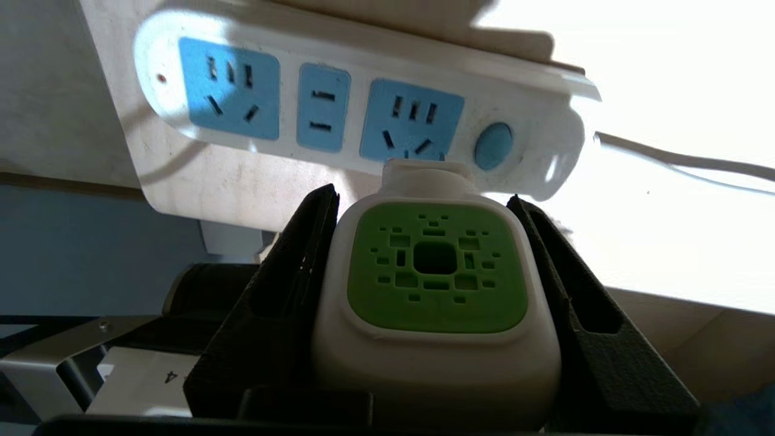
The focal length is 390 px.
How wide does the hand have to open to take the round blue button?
2.1 centimetres
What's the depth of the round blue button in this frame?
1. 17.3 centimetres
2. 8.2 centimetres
1.
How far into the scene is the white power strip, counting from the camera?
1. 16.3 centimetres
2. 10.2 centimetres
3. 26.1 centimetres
1.
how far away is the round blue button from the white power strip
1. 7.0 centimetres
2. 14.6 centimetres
1.
